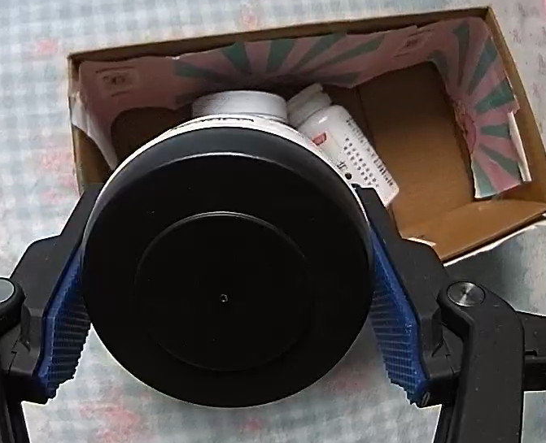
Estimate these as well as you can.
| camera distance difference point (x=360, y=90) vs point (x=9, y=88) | 6.3 cm |
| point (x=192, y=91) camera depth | 34.4 cm |
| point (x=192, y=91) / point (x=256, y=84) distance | 5.2 cm |
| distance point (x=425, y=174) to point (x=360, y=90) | 9.2 cm |
